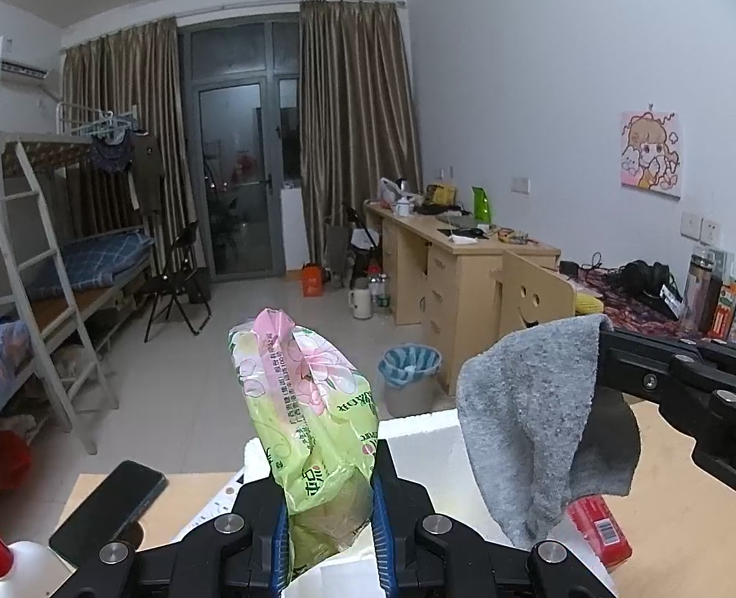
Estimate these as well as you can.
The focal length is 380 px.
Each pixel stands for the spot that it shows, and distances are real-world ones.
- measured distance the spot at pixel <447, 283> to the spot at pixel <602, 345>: 1.64 meters
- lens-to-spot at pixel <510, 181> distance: 2.04 meters
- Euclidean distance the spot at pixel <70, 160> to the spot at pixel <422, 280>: 2.94 meters
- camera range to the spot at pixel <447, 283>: 1.72 meters
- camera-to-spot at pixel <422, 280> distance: 2.51 meters
